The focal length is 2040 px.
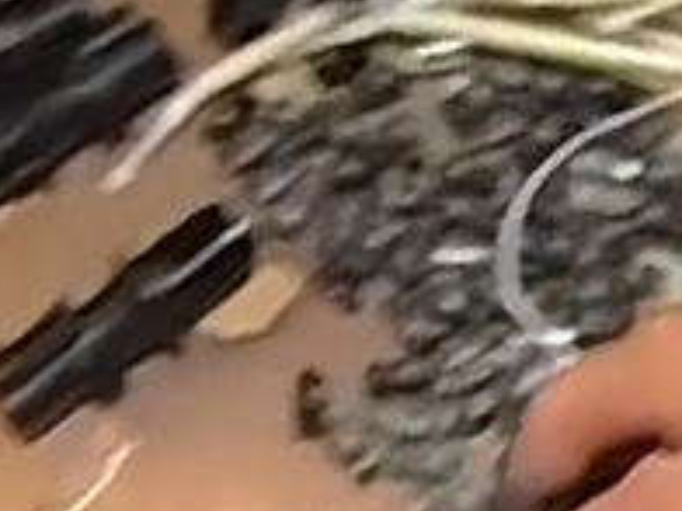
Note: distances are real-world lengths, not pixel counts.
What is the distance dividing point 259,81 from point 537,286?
84mm

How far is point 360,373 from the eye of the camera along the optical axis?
459 mm

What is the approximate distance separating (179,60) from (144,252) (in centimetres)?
5.2

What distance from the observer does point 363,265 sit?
1.529 ft

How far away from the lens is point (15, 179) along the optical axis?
0.469 metres

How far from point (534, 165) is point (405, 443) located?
7.2 cm

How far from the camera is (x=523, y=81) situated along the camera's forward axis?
0.480 m

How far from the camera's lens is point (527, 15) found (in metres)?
0.482

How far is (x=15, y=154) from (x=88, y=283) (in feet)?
0.116

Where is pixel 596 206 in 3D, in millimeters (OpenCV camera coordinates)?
(59, -11, 468)

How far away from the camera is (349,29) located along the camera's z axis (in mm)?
491

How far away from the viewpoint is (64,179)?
476 mm

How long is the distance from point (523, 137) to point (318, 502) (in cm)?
9.8

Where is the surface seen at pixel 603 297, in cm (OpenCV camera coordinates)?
(5.9, 0.9, 45.9)

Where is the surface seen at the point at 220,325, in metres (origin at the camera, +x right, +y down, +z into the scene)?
(-0.027, 0.016, 0.464)

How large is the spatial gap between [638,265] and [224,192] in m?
0.096

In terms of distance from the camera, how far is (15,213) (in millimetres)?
473

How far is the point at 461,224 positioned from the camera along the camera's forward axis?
46.5cm
